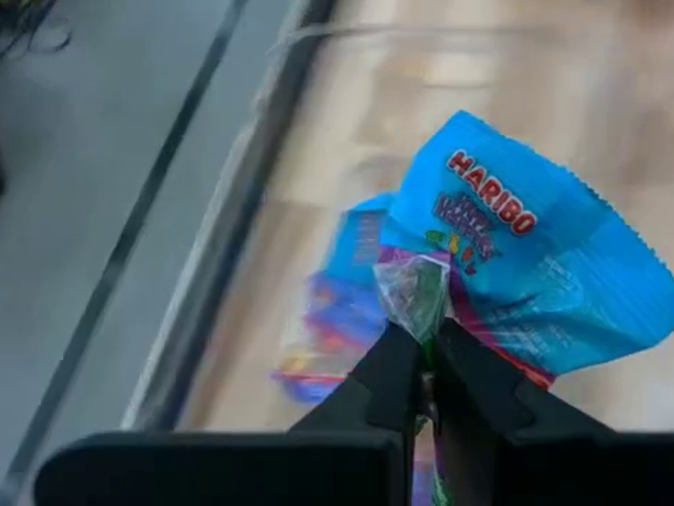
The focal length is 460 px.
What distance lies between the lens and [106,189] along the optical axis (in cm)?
179.7

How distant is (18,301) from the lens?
5.883 feet

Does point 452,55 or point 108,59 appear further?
point 108,59

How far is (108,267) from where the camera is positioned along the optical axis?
65.98 inches

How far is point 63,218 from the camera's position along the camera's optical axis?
1.836 m

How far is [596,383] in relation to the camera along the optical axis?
0.221 m

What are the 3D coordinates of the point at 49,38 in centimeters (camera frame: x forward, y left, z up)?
(226.7, 133.8, 100.4)

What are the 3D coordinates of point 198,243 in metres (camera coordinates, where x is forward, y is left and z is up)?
(0.329, 0.096, 0.006)

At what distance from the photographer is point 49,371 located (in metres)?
1.632

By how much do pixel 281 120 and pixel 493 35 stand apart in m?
0.164

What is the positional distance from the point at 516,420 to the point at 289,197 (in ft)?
0.935

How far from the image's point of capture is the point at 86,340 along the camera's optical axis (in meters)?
1.609

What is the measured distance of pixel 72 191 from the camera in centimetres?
186.6

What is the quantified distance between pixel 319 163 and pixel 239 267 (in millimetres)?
93

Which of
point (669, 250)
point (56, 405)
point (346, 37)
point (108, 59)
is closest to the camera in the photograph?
point (669, 250)

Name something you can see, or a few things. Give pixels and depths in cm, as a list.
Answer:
- shiny teal Haribo candy packet (525,260): 10.2 cm

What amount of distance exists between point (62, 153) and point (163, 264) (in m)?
0.786

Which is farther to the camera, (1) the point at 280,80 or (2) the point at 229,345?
(1) the point at 280,80
